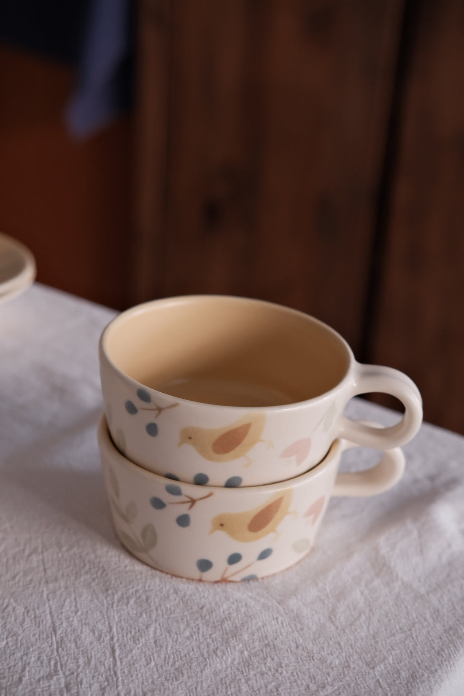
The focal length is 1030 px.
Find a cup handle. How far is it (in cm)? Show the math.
Position in the image: (387, 387)
Edges: (378, 449), (389, 368)
Apparent size = √((389 - 378)² + (449 - 368)²) = 82 px
Physical size ≈ 3.4 cm
Distance from the camera = focal length · physical size / apparent size = 1030 · 3.4 / 82 = 42.7 cm
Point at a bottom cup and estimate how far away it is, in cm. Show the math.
Position in the image: (230, 513)
Edges: (114, 524), (400, 476)
Apparent size = √((400 - 114)² + (524 - 476)²) = 290 px
Physical size ≈ 11.7 cm
Distance from the camera = focal length · physical size / apparent size = 1030 · 11.7 / 290 = 41.6 cm
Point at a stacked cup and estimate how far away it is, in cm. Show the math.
Position in the image: (234, 431)
Edges: (101, 454), (421, 401)
Apparent size = √((421 - 101)² + (454 - 401)²) = 324 px
Physical size ≈ 13.2 cm
Distance from the camera = focal length · physical size / apparent size = 1030 · 13.2 / 324 = 42.0 cm
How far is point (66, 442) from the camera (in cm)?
50.7
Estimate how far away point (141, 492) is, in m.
0.410
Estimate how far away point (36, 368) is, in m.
0.574
